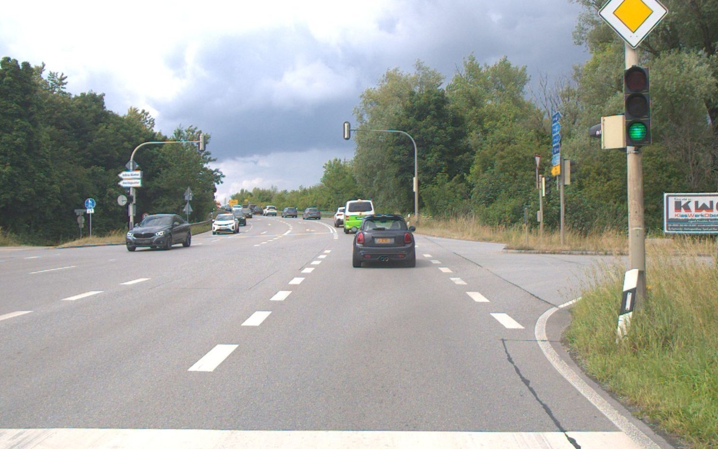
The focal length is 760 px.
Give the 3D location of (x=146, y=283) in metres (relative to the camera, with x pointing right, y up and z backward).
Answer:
(-4.64, -1.22, -16.85)

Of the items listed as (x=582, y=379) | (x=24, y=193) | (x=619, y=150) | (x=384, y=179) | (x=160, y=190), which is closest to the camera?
(x=582, y=379)

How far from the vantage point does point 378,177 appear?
228 ft

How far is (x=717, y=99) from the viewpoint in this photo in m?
40.5

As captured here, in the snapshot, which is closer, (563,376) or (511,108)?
(563,376)

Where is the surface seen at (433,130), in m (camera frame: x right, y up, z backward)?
(5.67, 6.79, -58.01)

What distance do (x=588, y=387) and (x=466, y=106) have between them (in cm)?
5506

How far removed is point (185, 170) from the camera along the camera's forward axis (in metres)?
76.7

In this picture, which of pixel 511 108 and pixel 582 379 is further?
pixel 511 108

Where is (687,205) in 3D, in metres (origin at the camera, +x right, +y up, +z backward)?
(15.01, 0.83, -34.62)

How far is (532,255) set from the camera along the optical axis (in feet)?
82.5

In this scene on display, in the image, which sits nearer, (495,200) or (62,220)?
(495,200)

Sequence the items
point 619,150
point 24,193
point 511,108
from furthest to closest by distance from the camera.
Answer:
point 511,108, point 24,193, point 619,150

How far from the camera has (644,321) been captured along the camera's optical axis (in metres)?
7.97

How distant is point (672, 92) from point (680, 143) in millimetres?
4266

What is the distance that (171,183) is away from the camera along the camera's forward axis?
74.8m

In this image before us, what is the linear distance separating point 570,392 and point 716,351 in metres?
1.52

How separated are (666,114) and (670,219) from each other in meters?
7.95

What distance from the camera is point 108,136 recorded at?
7283 centimetres

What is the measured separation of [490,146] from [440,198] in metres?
13.3

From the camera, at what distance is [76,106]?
230ft

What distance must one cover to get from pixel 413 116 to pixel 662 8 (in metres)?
52.0

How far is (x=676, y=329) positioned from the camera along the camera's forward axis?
26.7ft
